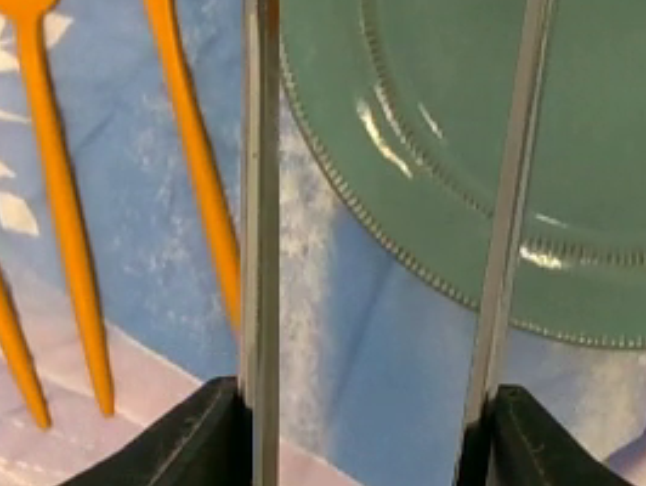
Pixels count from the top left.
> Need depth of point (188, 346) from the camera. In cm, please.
Its depth is about 32.0 cm.
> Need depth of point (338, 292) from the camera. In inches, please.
Looks like 12.3 in.
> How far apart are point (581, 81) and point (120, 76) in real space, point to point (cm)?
About 14.3 cm apart.
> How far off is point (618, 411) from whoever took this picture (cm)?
Point (618, 411) sits about 30.8 cm away.
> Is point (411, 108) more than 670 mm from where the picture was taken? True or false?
false
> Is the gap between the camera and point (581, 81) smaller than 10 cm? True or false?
false
